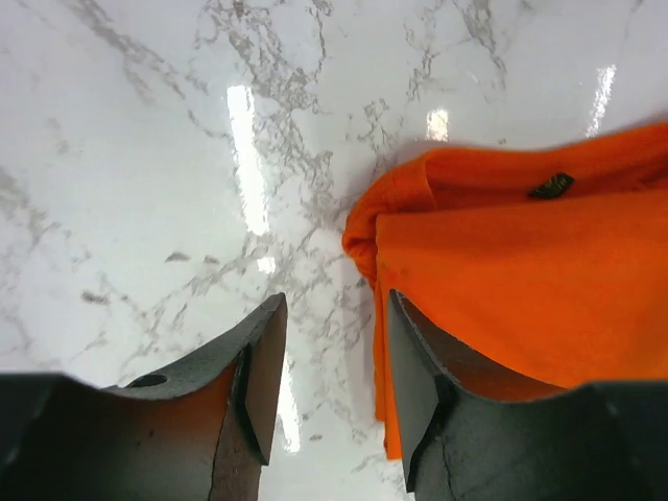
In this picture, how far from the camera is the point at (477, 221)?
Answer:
20.4 centimetres from the camera.
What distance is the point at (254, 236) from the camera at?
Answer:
Depth: 23.9 centimetres.
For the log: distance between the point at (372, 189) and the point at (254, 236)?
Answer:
Straight line: 7.5 centimetres.
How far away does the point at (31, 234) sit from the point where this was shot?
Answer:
I'd estimate 23.5 centimetres.
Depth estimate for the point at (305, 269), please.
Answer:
Its depth is about 25.1 centimetres.
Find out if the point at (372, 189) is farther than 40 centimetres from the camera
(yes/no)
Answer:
No
